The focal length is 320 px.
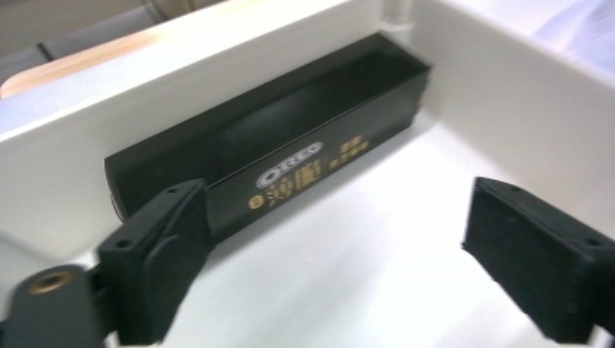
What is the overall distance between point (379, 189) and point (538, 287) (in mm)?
137

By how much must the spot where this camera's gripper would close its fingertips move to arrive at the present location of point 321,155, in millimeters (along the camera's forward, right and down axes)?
(73, -2, -18)

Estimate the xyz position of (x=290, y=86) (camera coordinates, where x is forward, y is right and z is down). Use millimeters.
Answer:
(187, -10, -52)

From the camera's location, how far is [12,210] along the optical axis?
15.7 centimetres

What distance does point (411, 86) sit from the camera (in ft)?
0.637

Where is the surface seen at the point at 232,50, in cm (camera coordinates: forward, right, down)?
(17.0, -4.1, -6.7)

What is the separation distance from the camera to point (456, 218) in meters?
0.193

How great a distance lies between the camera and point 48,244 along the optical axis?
17.7 centimetres

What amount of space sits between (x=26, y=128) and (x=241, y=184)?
9.7 cm

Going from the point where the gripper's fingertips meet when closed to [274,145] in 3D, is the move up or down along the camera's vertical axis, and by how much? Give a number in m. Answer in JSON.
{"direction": "up", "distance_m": 0.022}

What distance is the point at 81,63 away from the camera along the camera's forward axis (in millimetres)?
328

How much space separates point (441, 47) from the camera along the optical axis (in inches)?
7.97

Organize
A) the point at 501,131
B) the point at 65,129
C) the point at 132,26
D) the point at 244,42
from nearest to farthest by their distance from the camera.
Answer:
1. the point at 65,129
2. the point at 244,42
3. the point at 501,131
4. the point at 132,26

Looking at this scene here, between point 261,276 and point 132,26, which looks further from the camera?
point 132,26

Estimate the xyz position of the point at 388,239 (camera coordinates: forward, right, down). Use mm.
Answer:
(187, 48, 39)

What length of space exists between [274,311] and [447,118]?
17.3cm

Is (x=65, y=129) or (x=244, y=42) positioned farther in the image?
(x=244, y=42)

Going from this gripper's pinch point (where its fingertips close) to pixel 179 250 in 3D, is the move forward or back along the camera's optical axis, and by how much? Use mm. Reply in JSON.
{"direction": "back", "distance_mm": 38}

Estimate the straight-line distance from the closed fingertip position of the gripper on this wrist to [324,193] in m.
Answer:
0.093

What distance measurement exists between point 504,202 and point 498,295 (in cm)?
11.8

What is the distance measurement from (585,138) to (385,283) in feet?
0.414

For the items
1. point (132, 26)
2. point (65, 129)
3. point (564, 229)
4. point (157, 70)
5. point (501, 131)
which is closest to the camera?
point (564, 229)

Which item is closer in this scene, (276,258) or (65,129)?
(65,129)

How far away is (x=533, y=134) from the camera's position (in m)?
0.179

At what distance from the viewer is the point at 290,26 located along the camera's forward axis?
0.182m

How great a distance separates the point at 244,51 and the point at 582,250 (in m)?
0.167

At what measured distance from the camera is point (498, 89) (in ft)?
0.605
